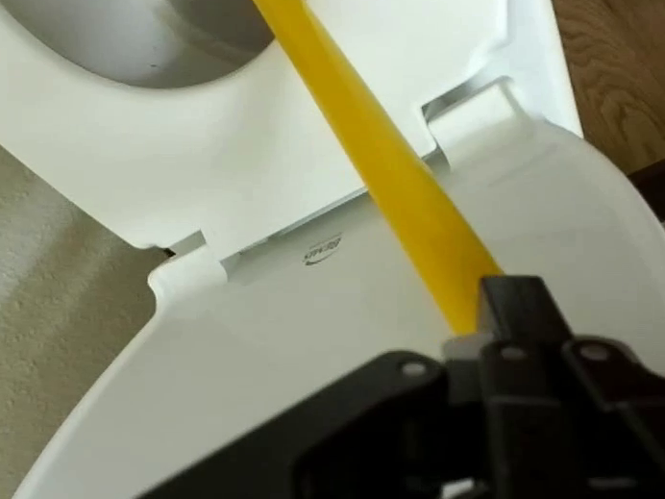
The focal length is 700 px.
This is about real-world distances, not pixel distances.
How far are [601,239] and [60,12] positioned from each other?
14.29 inches

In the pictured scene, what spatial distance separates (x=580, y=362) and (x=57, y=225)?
2.660 ft

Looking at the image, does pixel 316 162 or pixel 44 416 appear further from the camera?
pixel 44 416

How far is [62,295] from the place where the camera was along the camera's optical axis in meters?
0.814

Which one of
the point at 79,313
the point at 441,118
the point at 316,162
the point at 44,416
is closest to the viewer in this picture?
the point at 441,118

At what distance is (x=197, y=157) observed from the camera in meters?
0.413

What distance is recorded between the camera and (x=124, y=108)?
409mm

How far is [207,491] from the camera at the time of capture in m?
0.092

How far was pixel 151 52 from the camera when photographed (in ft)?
1.599

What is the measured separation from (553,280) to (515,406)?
13.8 cm

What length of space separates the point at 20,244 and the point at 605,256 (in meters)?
0.718

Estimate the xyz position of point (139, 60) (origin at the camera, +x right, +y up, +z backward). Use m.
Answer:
(-0.125, 0.124, -0.473)

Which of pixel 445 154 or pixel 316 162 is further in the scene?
pixel 316 162

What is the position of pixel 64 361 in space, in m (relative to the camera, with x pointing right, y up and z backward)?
(-0.285, -0.119, -0.784)

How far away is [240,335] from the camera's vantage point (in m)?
0.388

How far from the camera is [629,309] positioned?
0.651 feet

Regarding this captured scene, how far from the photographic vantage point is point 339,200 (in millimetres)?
410

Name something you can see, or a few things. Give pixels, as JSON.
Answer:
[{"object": "yellow stick", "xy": [353, 113]}]
